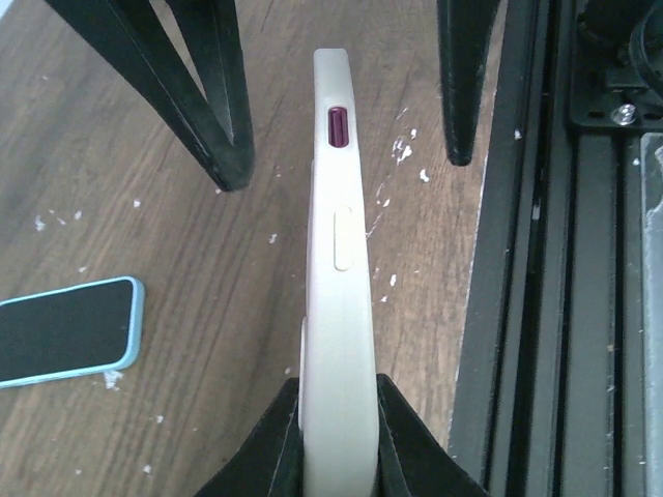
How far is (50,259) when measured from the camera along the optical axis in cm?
38.3

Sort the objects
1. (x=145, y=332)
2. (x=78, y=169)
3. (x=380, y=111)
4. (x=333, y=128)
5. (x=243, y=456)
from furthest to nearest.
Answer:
(x=78, y=169) → (x=380, y=111) → (x=145, y=332) → (x=333, y=128) → (x=243, y=456)

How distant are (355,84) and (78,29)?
31.8 cm

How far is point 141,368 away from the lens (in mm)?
315

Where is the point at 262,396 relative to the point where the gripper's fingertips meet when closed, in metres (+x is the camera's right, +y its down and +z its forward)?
(-0.052, 0.067, 0.190)

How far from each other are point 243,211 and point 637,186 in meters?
0.299

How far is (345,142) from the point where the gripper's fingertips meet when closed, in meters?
0.064

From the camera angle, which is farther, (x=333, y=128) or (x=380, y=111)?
(x=380, y=111)

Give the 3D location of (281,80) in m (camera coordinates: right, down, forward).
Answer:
(-0.055, -0.172, 0.405)

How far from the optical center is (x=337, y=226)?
0.284 feet

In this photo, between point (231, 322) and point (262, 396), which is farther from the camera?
point (231, 322)

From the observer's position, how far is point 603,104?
302 millimetres

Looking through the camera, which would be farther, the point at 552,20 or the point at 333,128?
the point at 552,20

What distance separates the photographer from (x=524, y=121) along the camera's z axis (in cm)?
33.4

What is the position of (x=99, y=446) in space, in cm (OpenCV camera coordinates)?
(-17.5, 14.5, 29.8)

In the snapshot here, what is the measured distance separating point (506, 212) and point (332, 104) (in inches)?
8.87

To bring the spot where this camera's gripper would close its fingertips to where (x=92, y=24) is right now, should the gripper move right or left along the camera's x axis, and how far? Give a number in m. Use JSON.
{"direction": "left", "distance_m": 0.054}

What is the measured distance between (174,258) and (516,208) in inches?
11.08

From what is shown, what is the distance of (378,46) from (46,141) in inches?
15.11

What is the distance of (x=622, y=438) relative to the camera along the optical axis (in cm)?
22.8

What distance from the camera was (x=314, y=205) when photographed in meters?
0.092

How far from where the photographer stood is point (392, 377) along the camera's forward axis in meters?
0.270

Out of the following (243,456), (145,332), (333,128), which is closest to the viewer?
(243,456)

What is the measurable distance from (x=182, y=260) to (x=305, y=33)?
268 millimetres

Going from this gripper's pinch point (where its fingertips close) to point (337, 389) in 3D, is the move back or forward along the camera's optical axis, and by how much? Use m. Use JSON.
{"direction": "back", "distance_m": 0.027}

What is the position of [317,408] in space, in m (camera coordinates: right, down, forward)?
(-0.003, 0.026, 0.067)

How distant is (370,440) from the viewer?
0.213 ft
